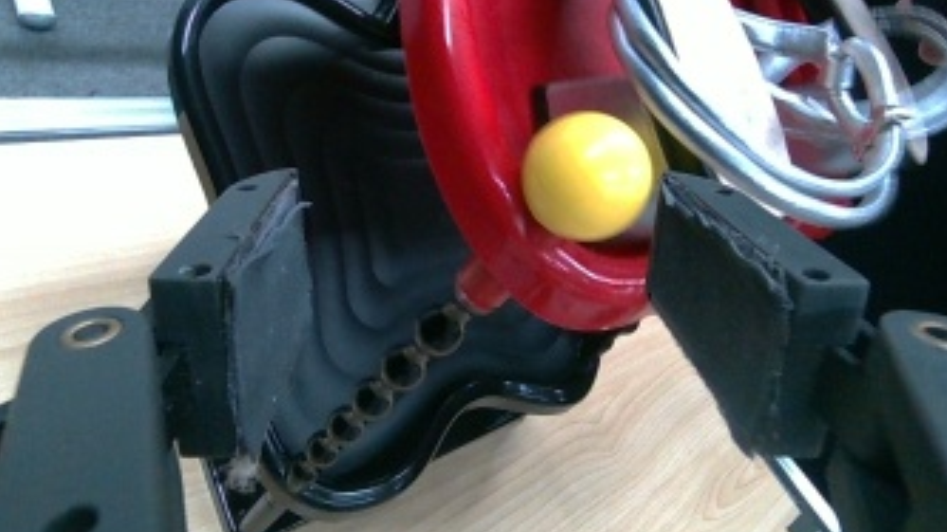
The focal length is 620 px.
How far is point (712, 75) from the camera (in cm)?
15.7
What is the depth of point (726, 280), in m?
0.084
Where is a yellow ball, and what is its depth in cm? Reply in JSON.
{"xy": [584, 174], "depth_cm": 14.4}
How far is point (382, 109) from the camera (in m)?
0.395
